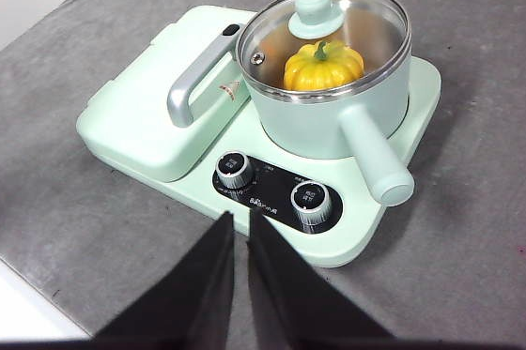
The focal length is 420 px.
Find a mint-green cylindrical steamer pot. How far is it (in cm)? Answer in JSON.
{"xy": [346, 120], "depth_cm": 36.0}
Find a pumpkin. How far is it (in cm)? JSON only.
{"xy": [322, 64], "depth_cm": 41.9}
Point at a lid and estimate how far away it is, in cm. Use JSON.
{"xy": [358, 16], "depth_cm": 41.7}
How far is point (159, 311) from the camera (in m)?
0.073
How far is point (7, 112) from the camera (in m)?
0.706
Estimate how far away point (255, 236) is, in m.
0.103
